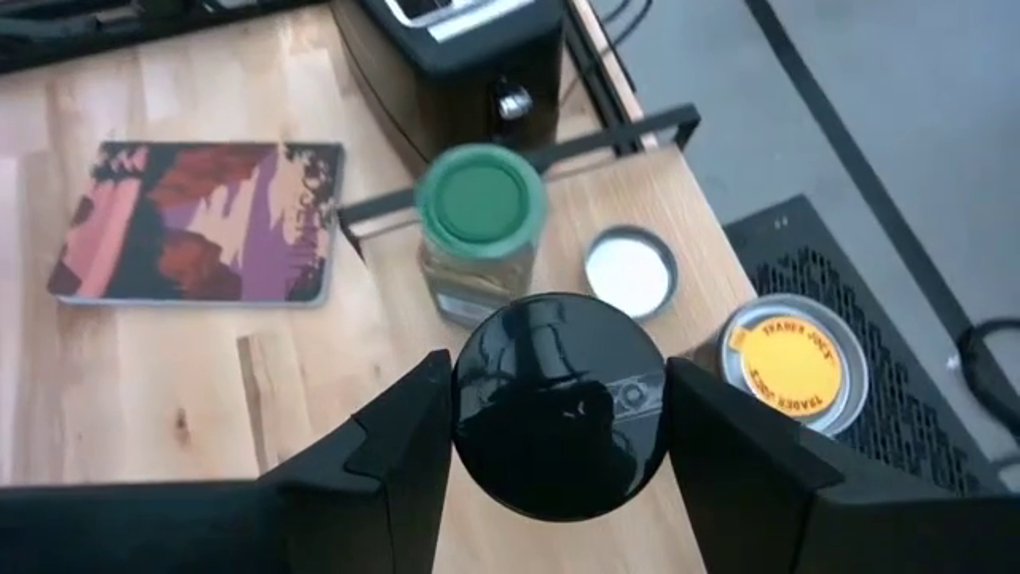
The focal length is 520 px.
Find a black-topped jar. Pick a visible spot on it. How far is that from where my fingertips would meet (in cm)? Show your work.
Where the fingertips would meet: pixel (563, 380), depth: about 10.9 cm
Black-topped jar: pixel (561, 364), depth: about 10.0 cm
Forward = object depth - fingertip depth = 10.0 - 10.9 = -0.9 cm
Right of the fingertips: about -0.1 cm
Down from the fingertips: about -0.5 cm
Distance = sqrt(forward^2 + right^2 + down^2) = sqrt((-0.9)^2 + (-0.1)^2 + (-0.5)^2) = 1.0 cm
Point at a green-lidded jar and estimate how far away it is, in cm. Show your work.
Position in the image: (480, 193)
Opposite edges: (423, 238), (541, 232)
Apparent size = sqrt((541 - 423)^2 + (238 - 232)^2) = 118 px
Real size: about 3.9 cm
Distance from the camera = focal length * real size / apparent size = 520 * 3.9 / 118 = 17.2 cm
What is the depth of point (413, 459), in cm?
6.9
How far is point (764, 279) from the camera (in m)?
0.636
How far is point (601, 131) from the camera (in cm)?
27.3
